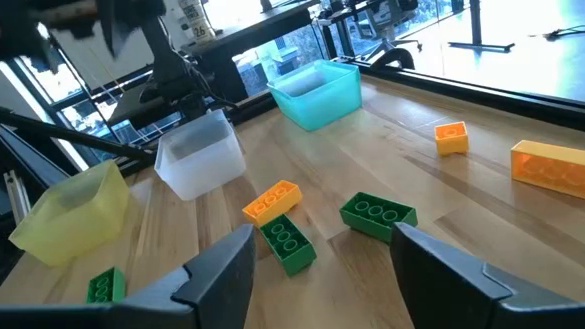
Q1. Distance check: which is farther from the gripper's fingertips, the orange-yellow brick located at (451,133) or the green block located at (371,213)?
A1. The orange-yellow brick.

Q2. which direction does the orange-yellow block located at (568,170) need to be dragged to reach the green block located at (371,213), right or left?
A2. Left.

